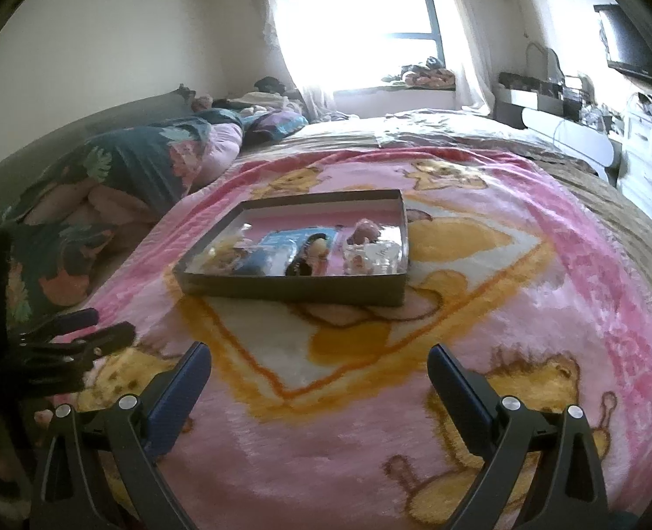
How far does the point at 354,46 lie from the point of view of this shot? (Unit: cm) ~224cm
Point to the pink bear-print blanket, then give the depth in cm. 474,334, 22cm
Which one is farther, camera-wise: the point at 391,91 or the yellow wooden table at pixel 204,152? This image doesn't seem to have a yellow wooden table in it.
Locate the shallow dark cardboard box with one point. 295,286
